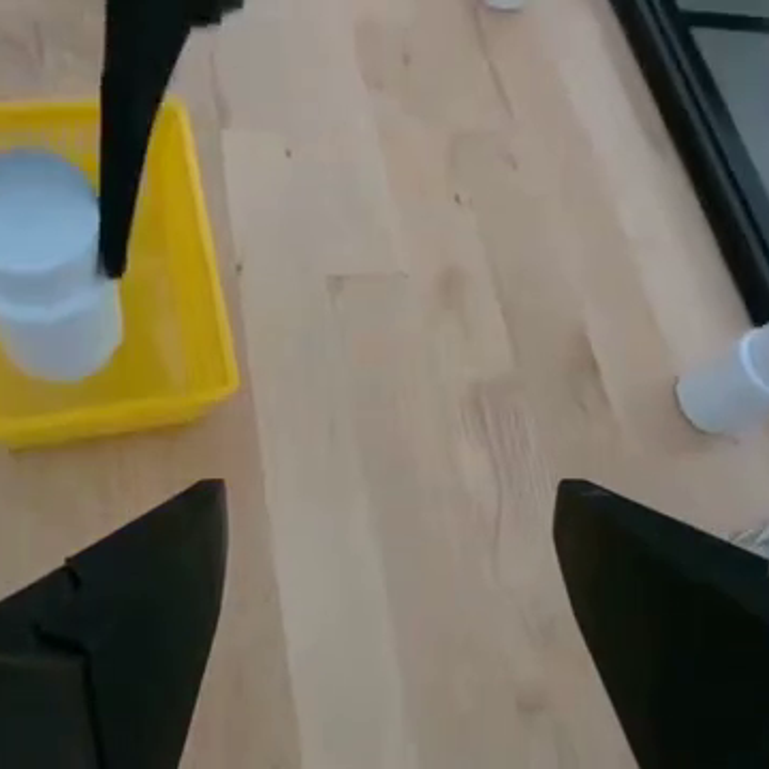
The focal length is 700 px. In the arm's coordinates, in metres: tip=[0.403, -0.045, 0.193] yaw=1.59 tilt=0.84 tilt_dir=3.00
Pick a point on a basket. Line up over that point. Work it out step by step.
Basket: at (169, 374)
Going straight down, the gripper lands at: (263, 649)
Offset right in the picture ≈ -0.050 m
Offset up in the picture ≈ 0.120 m
Picture right, in the arm's axes = (cos(yaw), sin(yaw)) = (cos(1.59), sin(1.59)) = (-0.019, 1.000)
Picture up, in the arm's axes = (-sin(yaw), cos(yaw)) = (-1.000, -0.019)
Move = offset right × picture right + offset up × picture up = -0.050 × (-0.019, 1.000) + 0.120 × (-1.000, -0.019) = (-0.119, -0.052) m
New position = tip + move = (0.403, -0.045) + (-0.119, -0.052) = (0.284, -0.097) m
Distance to move = √((-0.119)² + (-0.052)²) = 0.130 m
Lined up before moving (within 0.02 m)? 0.130 ≥ 0.02, so no
